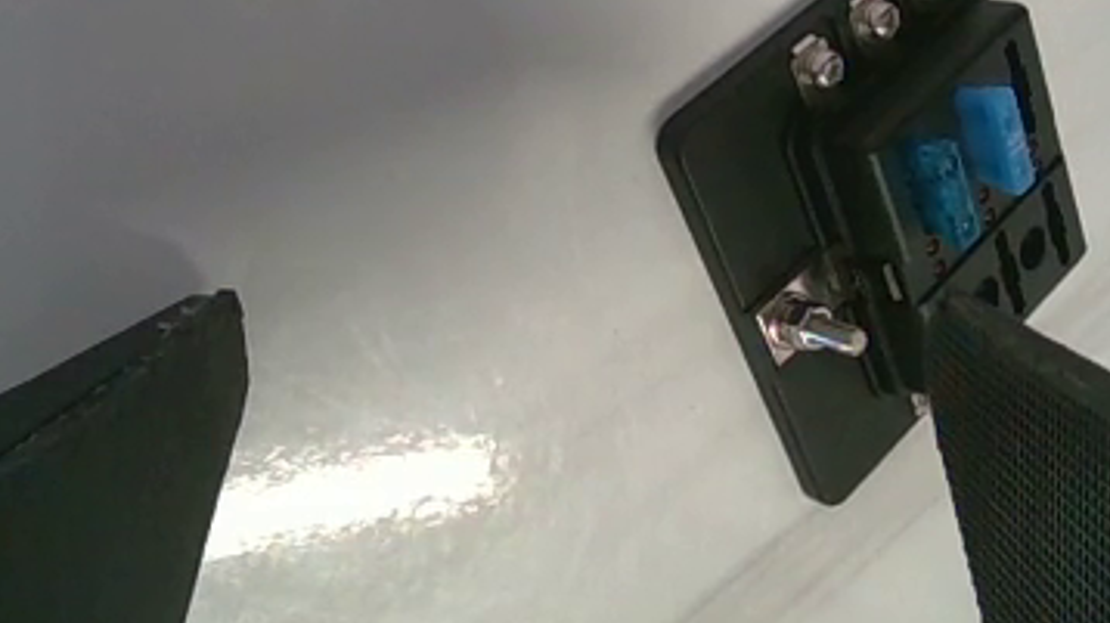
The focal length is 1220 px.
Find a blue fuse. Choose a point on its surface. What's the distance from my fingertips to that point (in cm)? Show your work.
Where the fingertips would meet: at (531, 309), depth: about 15.0 cm
Blue fuse: at (987, 110), depth: about 19.5 cm
Forward = object depth - fingertip depth = 19.5 - 15.0 = 4.5 cm
Right of the fingertips: about 7.1 cm
Down from the fingertips: about -2.6 cm
Distance = sqrt(forward^2 + right^2 + down^2) = sqrt(4.5^2 + 7.1^2 + (-2.6)^2) = 8.8 cm
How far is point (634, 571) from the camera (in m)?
0.20
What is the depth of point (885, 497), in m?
0.24
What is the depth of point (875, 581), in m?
0.24
